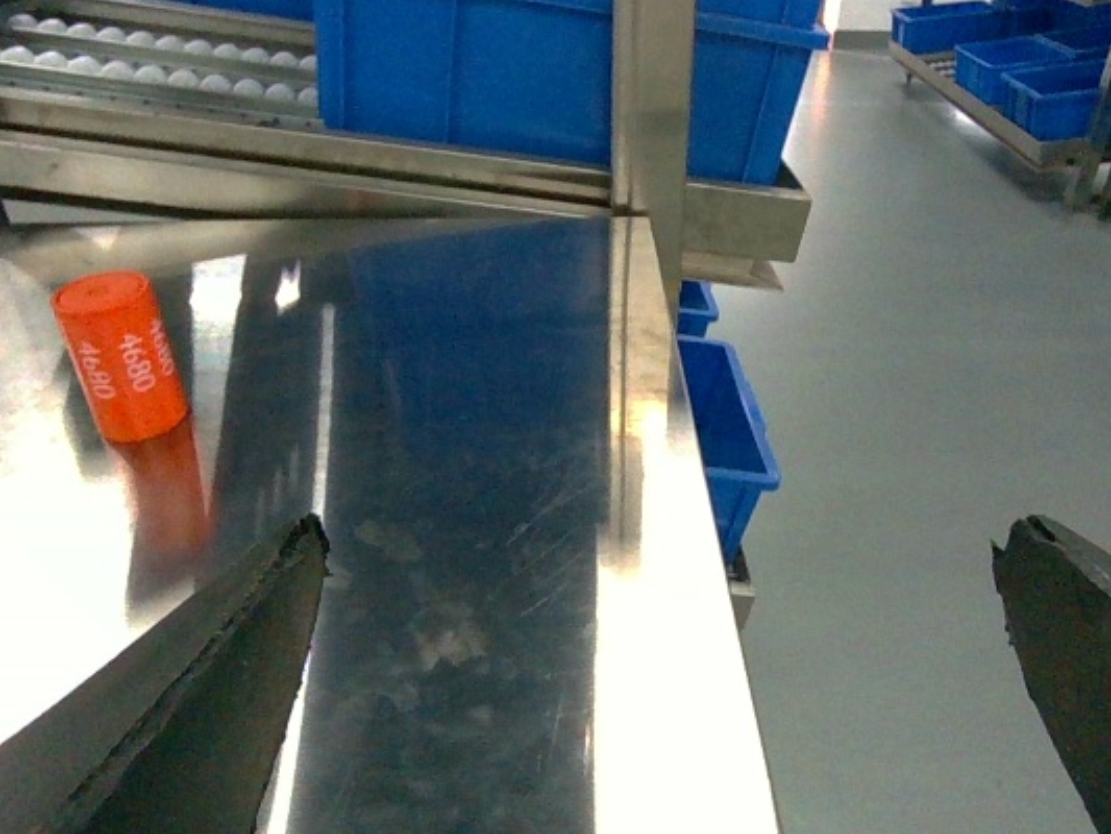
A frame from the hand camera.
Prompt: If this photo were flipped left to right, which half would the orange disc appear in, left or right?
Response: Right.

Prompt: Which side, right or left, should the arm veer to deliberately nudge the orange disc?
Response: Left.

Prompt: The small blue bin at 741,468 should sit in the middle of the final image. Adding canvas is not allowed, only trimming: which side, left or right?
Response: Left.

